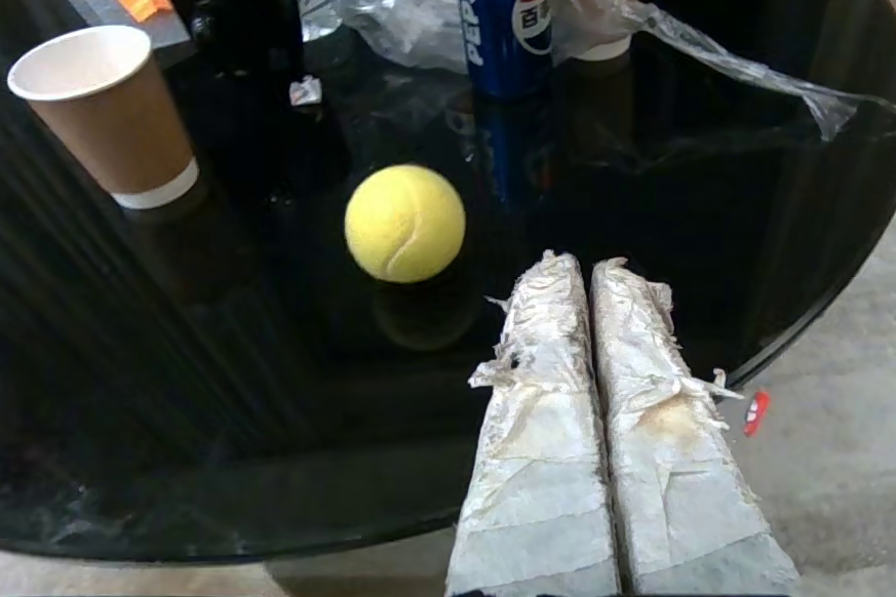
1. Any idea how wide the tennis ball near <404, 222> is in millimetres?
roughly 64 mm
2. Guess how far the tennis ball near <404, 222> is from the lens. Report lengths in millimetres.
roughly 343 mm
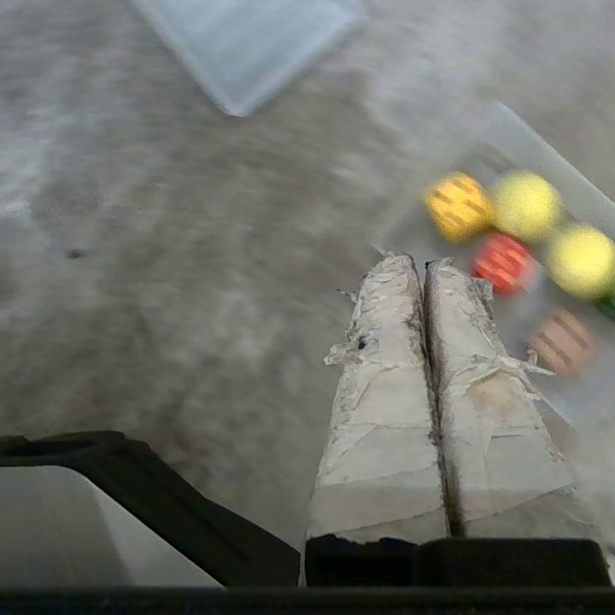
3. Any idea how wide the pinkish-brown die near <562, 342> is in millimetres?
roughly 55 mm
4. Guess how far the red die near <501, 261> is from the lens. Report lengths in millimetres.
roughly 515 mm
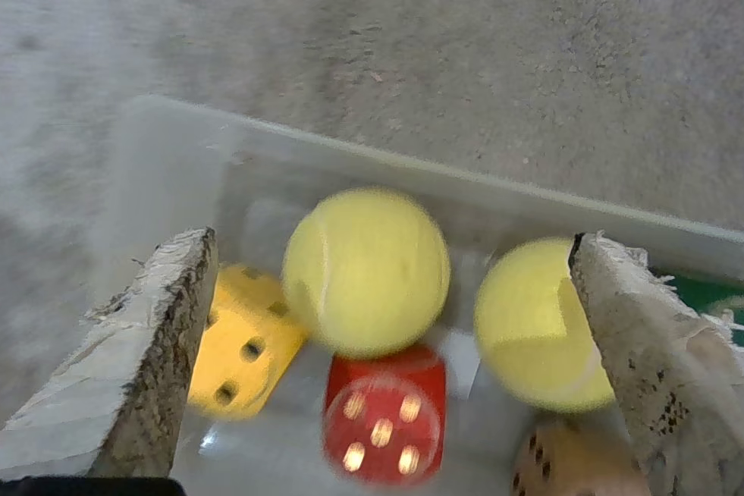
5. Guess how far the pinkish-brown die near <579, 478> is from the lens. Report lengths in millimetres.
roughly 186 mm
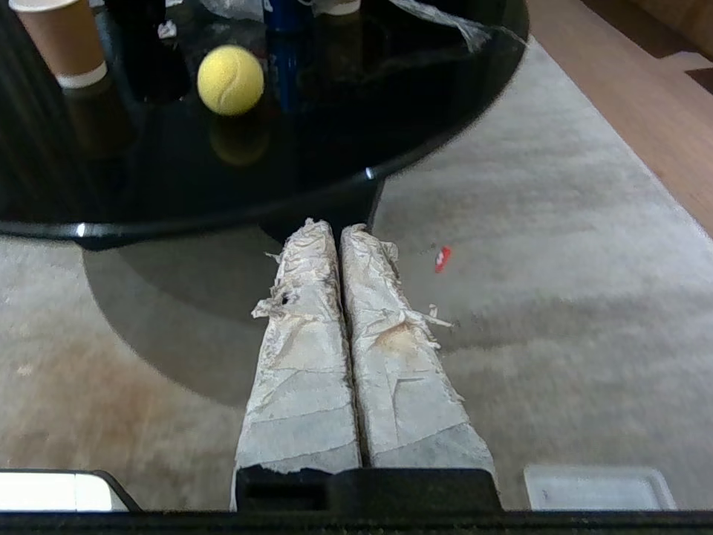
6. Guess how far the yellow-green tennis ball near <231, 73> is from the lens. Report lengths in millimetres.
roughly 456 mm
